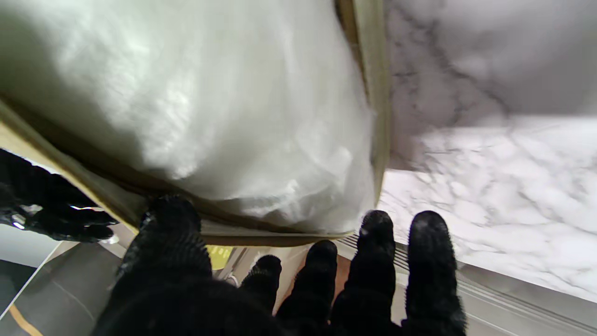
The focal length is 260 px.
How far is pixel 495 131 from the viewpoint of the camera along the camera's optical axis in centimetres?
16.0

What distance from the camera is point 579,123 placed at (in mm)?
131

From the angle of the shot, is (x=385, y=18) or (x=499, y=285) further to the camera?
(x=499, y=285)

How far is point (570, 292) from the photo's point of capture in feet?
1.035

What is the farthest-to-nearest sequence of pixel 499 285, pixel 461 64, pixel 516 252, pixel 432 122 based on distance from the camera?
pixel 499 285, pixel 516 252, pixel 432 122, pixel 461 64

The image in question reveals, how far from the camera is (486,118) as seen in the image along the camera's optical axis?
15.5 cm

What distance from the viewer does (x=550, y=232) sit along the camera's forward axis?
0.226m

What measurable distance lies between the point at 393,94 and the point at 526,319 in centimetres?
43.5

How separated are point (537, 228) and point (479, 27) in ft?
0.697

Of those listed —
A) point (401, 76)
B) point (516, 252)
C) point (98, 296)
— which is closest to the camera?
point (401, 76)

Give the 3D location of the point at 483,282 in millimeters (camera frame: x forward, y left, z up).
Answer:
(411, -310, -168)

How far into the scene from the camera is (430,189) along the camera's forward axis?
25.4 cm

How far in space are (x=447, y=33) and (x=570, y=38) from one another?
0.046 metres

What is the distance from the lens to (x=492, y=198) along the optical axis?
0.221 metres

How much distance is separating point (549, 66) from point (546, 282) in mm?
343

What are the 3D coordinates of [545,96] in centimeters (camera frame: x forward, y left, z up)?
(12.7, -12.9, 4.2)

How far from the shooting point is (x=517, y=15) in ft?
0.342

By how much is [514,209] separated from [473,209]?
0.111 ft

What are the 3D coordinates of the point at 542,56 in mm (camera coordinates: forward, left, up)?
(113, -113, 55)

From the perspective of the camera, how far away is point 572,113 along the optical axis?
0.128 meters

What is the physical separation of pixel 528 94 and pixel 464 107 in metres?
0.030

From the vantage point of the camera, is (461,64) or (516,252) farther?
(516,252)
